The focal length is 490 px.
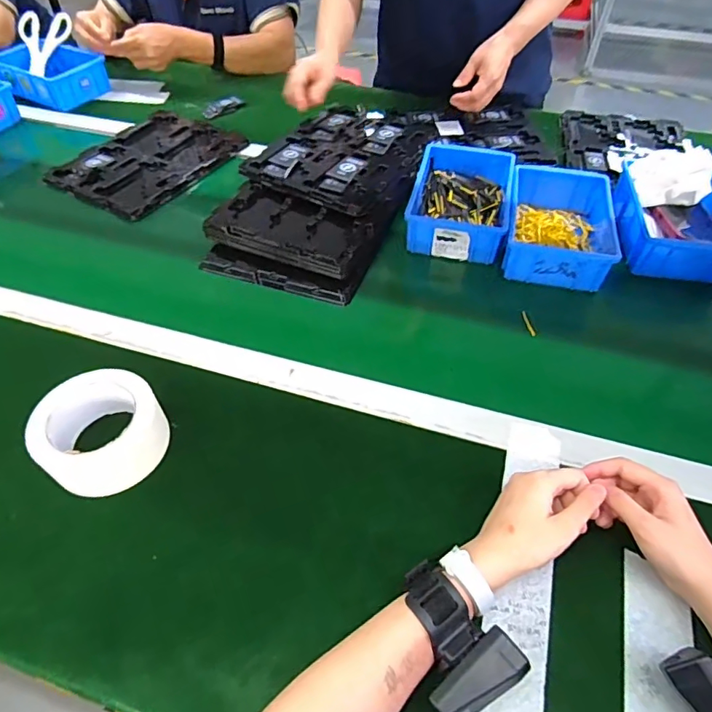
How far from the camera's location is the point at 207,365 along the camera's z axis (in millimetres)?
557

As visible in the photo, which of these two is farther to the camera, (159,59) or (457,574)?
(159,59)

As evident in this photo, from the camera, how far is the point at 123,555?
435 mm

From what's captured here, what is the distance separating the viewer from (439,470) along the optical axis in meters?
0.483

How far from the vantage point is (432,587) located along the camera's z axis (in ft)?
1.190

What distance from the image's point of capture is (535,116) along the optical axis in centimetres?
98.3

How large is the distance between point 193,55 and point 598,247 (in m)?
0.895

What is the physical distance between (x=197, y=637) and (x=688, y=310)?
74.1 centimetres

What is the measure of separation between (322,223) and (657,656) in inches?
23.68

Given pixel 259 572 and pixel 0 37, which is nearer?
pixel 259 572

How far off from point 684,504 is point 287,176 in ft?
2.128

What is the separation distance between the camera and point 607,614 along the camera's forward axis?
40.4cm

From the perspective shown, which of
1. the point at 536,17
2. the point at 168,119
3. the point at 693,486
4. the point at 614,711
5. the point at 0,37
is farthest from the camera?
the point at 0,37

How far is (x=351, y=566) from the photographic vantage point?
432 mm

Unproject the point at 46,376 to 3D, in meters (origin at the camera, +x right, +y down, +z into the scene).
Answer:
(-0.353, 0.023, 0.562)

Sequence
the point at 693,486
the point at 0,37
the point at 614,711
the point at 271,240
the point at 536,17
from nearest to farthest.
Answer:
the point at 614,711, the point at 693,486, the point at 271,240, the point at 536,17, the point at 0,37

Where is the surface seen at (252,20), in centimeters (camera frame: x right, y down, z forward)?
(-23.4, -75.3, 111.6)

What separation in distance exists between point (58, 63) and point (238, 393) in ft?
3.233

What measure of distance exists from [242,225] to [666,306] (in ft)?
1.994

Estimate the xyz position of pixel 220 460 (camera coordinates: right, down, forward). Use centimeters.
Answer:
(-13.6, 10.5, 49.4)

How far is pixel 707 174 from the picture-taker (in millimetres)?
745

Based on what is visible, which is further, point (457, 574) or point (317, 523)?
point (317, 523)

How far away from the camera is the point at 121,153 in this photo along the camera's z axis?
862 mm
